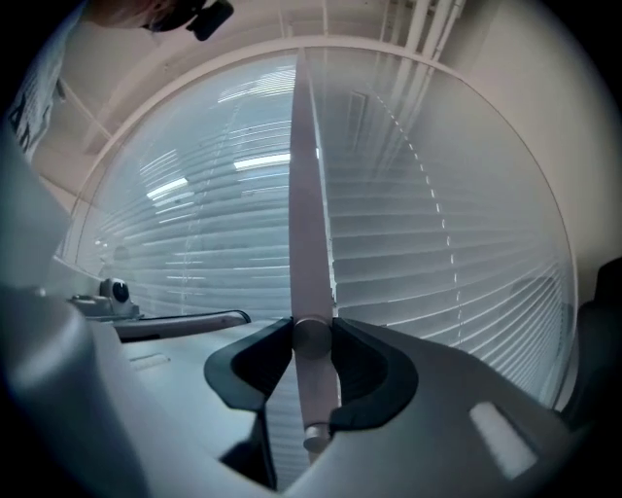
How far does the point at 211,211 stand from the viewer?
0.203 meters

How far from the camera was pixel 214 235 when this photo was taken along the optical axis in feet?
0.628

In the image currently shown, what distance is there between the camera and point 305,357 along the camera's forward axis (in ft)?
0.300

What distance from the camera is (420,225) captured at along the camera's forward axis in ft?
0.569

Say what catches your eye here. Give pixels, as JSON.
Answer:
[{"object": "pale tilt wand", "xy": [309, 243]}]

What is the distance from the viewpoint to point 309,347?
93mm

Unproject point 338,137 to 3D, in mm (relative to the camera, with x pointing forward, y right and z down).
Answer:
(224, 48, -192)

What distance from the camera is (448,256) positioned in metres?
0.159

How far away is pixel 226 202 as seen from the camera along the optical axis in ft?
0.672

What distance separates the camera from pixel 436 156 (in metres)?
0.209

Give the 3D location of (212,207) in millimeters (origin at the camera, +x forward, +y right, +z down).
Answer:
(205, -160, -61)
